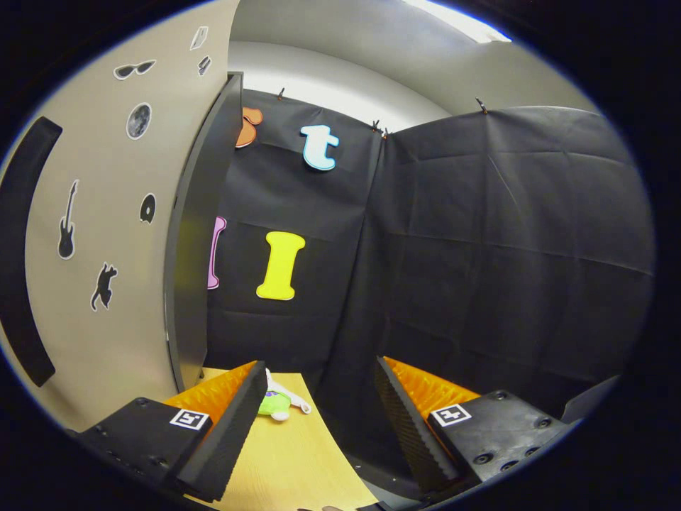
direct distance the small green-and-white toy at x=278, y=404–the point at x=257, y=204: 0.735 metres
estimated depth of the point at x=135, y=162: 0.137 metres
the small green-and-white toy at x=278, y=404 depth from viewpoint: 0.425 metres
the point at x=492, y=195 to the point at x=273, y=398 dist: 0.892 metres
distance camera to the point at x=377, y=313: 0.872 metres
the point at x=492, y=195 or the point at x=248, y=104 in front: the point at x=492, y=195
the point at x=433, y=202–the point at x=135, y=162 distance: 0.832 metres
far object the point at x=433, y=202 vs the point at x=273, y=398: the point at x=433, y=202
